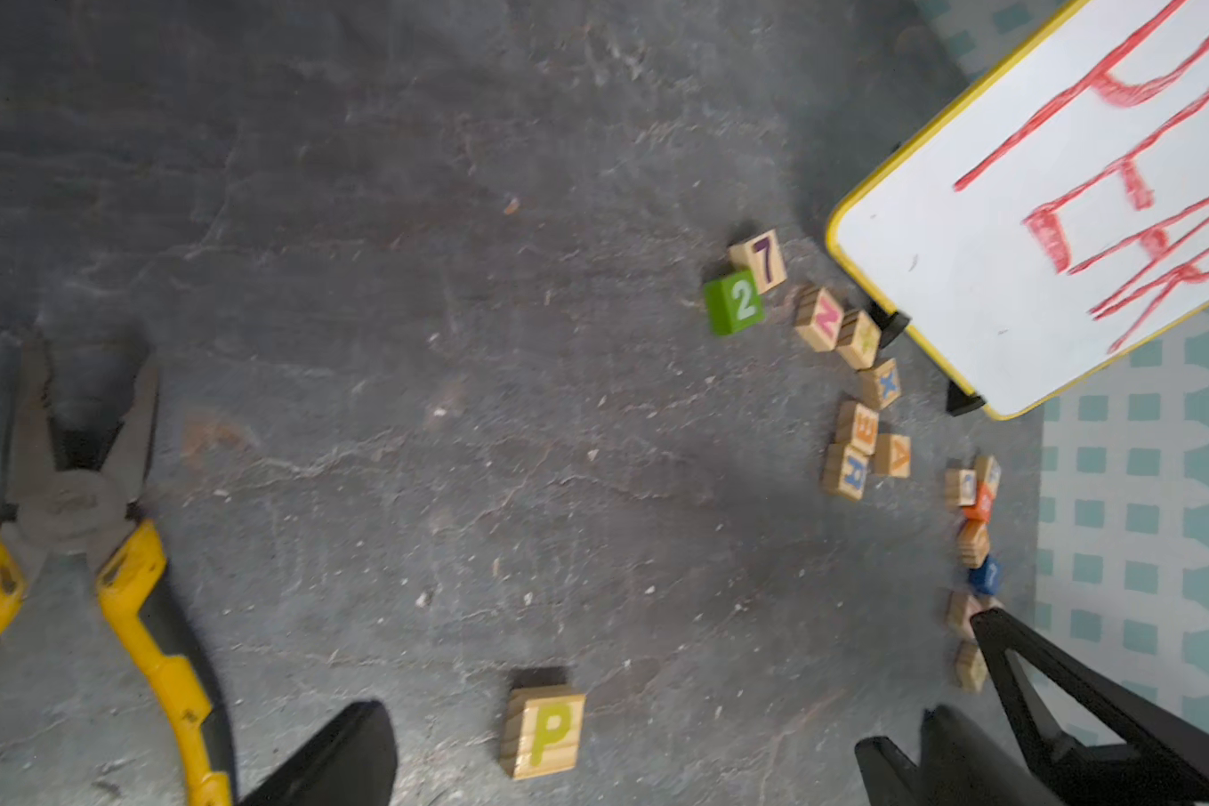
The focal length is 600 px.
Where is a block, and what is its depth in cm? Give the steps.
Location: (544, 712)
Endpoints: (503, 728), (579, 737)
Apparent size = √((579 − 503)² + (737 − 728)²) = 77 px
Actual size ≈ 3.3 cm
Depth = focal length × actual size ÷ apparent size = 600 × 3.3 ÷ 77 = 25.7 cm
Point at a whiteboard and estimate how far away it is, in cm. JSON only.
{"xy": [1143, 159], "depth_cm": 37.6}
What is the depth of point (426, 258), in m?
0.238
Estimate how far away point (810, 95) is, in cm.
41.5
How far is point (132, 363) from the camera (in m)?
0.179
